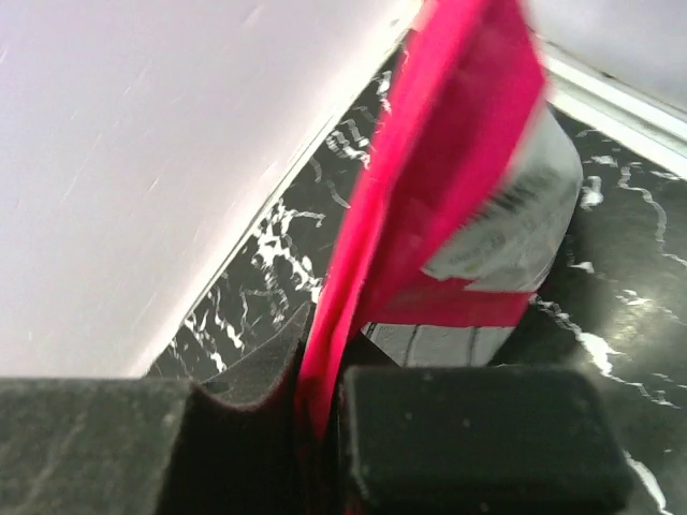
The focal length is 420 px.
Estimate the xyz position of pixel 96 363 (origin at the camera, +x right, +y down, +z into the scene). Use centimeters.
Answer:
(-29.0, 11.9, 48.9)

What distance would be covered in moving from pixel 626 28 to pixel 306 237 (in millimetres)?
288

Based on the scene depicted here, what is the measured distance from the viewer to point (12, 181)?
12.78 inches

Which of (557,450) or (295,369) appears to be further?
(295,369)

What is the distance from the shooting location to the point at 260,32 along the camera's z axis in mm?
353

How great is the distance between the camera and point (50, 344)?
441 millimetres

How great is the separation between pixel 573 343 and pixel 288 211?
281 mm

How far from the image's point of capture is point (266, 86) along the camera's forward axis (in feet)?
1.272

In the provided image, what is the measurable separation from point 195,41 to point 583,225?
319mm

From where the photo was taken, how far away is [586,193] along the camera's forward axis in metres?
0.282

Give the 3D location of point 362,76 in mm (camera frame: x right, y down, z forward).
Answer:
(18, -182, 414)

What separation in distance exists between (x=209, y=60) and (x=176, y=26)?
0.116ft

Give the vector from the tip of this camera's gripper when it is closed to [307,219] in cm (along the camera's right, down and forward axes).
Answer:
(-2.8, -5.8, 26.5)

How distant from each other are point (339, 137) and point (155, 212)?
0.636 ft

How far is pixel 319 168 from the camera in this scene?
1.377 feet

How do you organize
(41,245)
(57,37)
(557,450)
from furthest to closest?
(41,245)
(57,37)
(557,450)

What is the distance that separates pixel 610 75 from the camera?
294 millimetres

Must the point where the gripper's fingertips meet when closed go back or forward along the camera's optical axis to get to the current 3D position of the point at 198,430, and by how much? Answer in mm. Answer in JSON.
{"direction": "back", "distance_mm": 110}

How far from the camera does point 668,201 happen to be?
25.6cm

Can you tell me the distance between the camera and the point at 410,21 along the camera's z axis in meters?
0.397

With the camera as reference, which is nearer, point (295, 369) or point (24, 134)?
point (295, 369)

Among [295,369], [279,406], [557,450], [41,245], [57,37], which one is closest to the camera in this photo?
[557,450]

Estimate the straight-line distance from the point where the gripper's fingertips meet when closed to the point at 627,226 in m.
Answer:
0.223

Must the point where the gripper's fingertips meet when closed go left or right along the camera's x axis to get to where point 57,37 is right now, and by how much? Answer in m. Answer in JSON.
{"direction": "left", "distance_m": 0.186}

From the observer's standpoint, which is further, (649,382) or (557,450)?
(649,382)

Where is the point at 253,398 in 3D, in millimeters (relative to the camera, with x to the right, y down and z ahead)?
(-14, 21, 64)

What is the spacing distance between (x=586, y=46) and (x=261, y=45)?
0.254m
